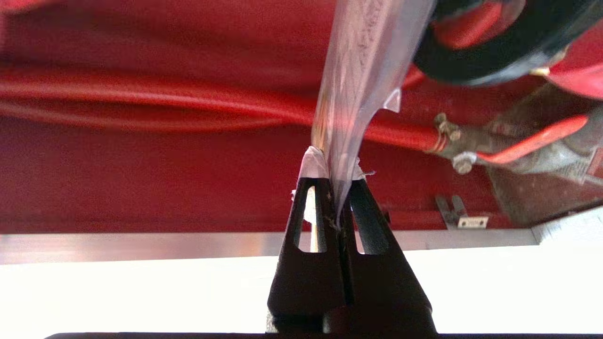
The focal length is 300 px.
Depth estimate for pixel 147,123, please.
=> Depth: 10.9 in.
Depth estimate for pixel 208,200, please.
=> Depth: 10.6 in.
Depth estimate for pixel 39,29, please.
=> Depth: 9.4 in.
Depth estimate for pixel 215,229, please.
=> Depth: 10.3 in.
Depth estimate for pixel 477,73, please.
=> Depth: 5.3 in.
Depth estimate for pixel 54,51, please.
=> Depth: 9.8 in.
